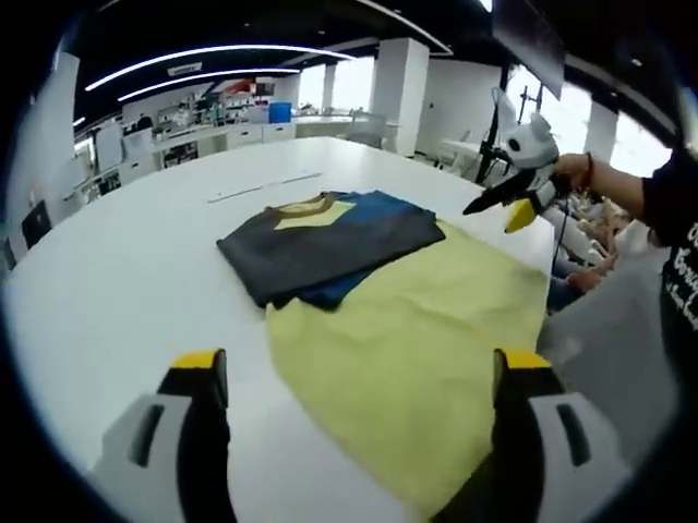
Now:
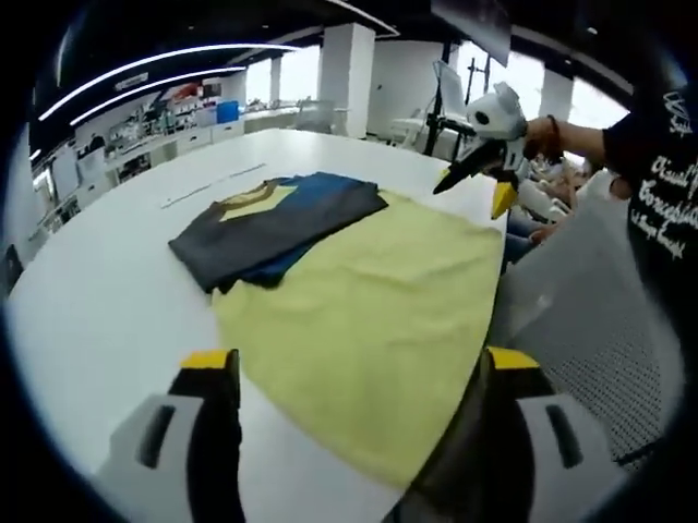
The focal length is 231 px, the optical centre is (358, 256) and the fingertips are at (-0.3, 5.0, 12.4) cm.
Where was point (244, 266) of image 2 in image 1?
[302, 284]
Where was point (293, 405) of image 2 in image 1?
[342, 432]
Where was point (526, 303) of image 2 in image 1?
[558, 346]
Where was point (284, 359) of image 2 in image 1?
[337, 387]
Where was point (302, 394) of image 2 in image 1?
[351, 423]
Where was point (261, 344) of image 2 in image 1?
[315, 369]
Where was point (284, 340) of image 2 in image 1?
[339, 368]
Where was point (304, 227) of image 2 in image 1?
[364, 250]
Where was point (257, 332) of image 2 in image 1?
[313, 357]
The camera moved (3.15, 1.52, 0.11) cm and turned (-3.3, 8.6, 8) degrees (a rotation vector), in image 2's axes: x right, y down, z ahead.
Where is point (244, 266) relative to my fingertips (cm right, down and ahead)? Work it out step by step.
Match in image 1: (302, 284)
Lens distortion: too large to triangulate
Depth by eye ≈ 22.0 cm
Right of the camera ≈ -11.9 cm
Down from the camera ≈ 1.0 cm
From the fingertips = (right, down, depth) - fingertips = (-11.9, 1.0, 22.0) - (-0.3, 5.0, 12.4) = (-11.6, -4.0, 9.6) cm
Between the fingers? no
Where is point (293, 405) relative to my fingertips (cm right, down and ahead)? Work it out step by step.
Match in image 1: (342, 432)
Lens distortion: too large to triangulate
Depth by eye ≈ 13.2 cm
Right of the camera ≈ -4.5 cm
Down from the camera ≈ 10.5 cm
From the fingertips = (right, down, depth) - fingertips = (-4.5, 10.5, 13.2) - (-0.3, 5.0, 12.4) = (-4.2, 5.5, 0.8) cm
Between the fingers? no
